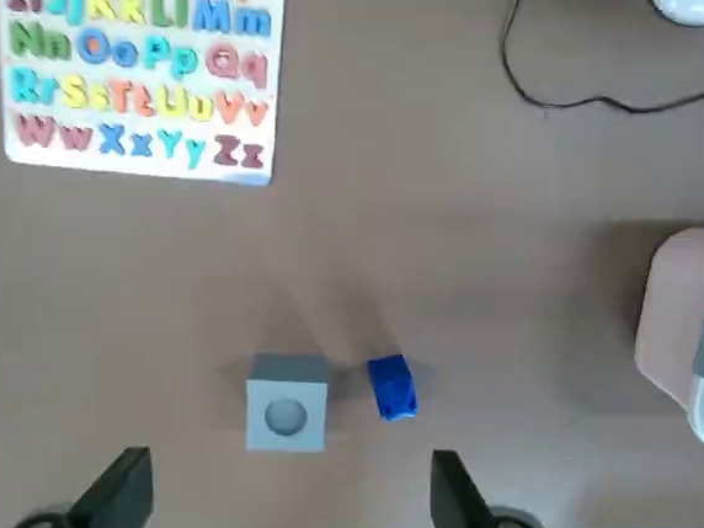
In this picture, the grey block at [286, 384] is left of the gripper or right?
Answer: left
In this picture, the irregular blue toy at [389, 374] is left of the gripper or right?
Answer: right
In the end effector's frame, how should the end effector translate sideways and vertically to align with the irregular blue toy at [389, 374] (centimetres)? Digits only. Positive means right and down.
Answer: [8.5, 8.8]
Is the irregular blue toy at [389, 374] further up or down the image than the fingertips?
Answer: up
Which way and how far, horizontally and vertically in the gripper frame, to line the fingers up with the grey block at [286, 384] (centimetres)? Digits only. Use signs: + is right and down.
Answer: [-3.6, 8.9]
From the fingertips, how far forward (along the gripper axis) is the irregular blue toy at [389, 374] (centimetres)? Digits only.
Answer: 41.0
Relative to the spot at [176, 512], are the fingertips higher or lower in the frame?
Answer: higher
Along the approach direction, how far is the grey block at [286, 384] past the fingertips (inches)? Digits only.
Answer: 14.6
